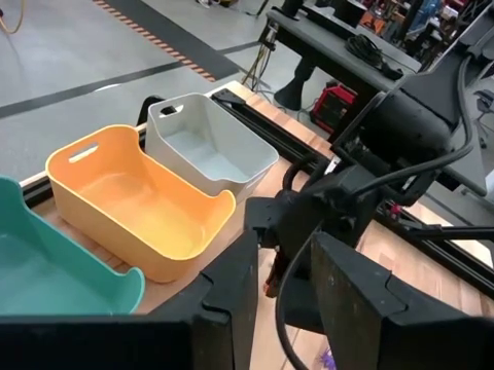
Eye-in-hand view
### How far must you still advance to be level with the teal bin at (7, 267)? (Unit: mm) Leave out the unit.
196

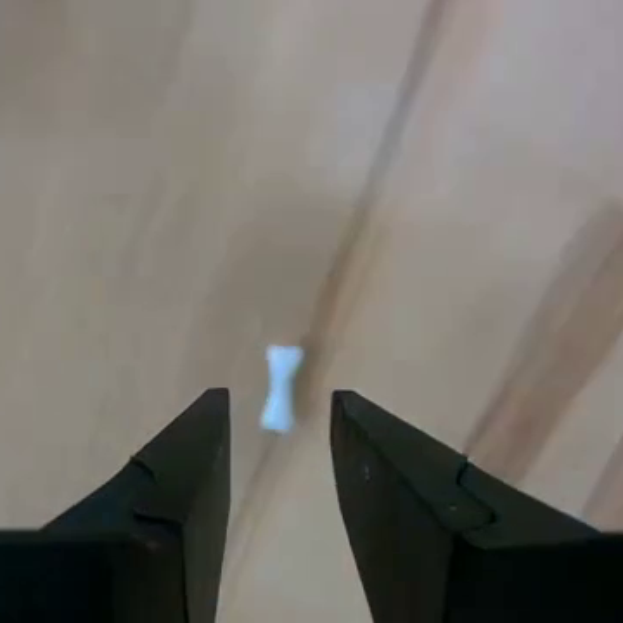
### How far must you still advance to be level with the small white bone at (282, 355)? (Unit: mm) Leave out the unit.
48

